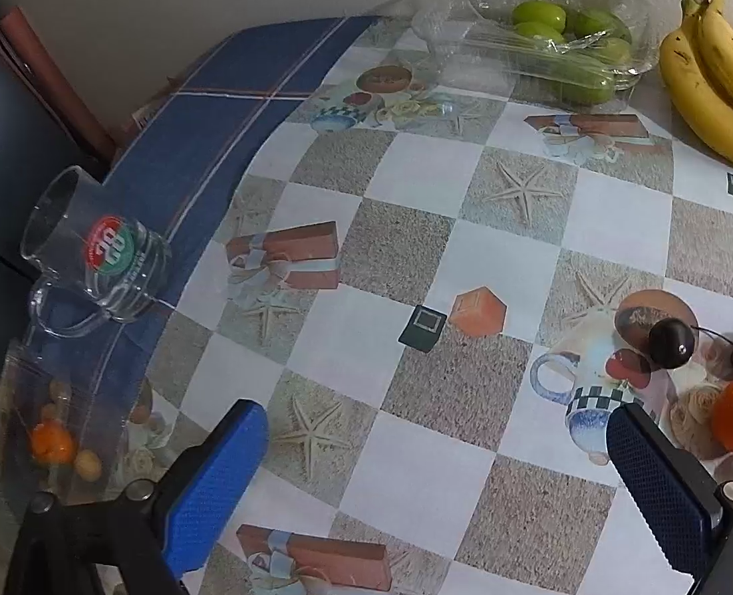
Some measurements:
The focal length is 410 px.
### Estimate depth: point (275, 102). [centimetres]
That's 36.9 cm.

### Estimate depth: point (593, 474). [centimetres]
That's 16.8 cm.

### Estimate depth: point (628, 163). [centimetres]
That's 22.3 cm.

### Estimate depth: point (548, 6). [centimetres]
That's 26.9 cm.

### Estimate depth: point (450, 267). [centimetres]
That's 23.7 cm.

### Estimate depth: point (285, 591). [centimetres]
That's 19.0 cm.

